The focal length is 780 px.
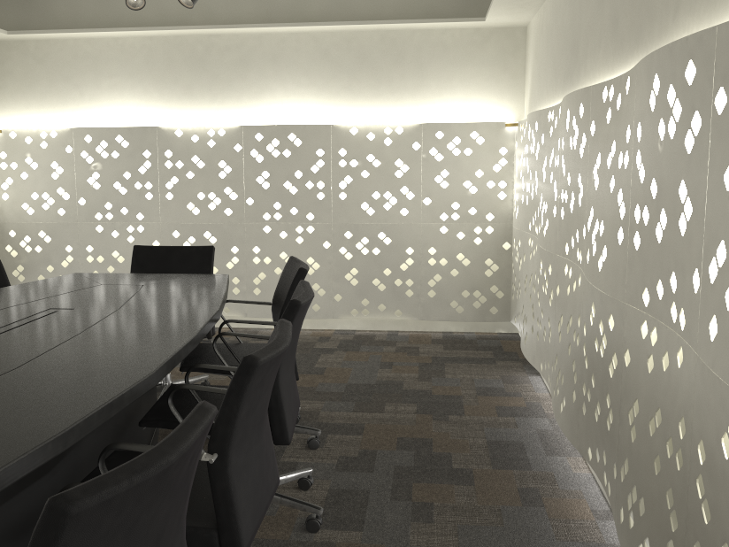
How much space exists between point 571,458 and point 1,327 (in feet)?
7.03

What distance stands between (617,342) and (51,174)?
4319 mm

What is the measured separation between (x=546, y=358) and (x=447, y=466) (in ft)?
3.22

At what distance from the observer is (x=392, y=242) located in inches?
206

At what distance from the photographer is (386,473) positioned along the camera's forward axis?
2.93m

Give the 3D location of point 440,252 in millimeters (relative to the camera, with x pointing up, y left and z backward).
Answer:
(138, -501, -5236)

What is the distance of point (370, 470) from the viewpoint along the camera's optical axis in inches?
117

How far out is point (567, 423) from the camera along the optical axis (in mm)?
3030

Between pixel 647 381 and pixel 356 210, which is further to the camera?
pixel 356 210

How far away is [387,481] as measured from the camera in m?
2.87

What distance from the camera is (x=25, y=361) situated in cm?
196

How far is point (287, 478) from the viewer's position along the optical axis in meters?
2.70

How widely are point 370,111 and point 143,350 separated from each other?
351 cm

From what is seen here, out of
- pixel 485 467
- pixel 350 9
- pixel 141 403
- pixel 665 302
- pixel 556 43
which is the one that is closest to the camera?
pixel 665 302

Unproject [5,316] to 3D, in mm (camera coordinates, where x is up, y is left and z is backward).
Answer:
(-142, 1189, -2555)

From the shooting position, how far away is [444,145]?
5.12 meters

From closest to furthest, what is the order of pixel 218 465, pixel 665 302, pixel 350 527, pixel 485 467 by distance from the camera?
pixel 218 465 → pixel 665 302 → pixel 350 527 → pixel 485 467

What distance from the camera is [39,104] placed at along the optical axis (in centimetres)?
545

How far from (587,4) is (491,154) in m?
1.96

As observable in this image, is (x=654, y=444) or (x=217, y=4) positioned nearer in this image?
(x=654, y=444)

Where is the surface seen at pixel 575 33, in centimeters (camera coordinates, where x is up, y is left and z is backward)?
(103, -91, -342)

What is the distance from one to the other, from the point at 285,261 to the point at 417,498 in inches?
112
